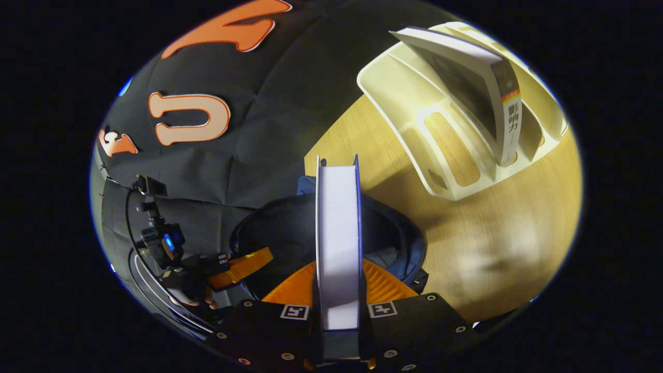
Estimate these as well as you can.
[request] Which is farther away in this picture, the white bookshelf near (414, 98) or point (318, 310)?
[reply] The white bookshelf near (414, 98) sits farther back.
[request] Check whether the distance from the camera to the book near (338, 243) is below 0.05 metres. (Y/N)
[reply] N
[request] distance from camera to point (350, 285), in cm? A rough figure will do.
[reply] The depth is 10 centimetres.
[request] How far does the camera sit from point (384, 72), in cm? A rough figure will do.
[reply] Depth: 20 centimetres.
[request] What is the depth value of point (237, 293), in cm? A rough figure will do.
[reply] About 66 centimetres from the camera.
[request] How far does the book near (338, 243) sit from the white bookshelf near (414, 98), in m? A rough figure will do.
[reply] About 0.33 metres apart.
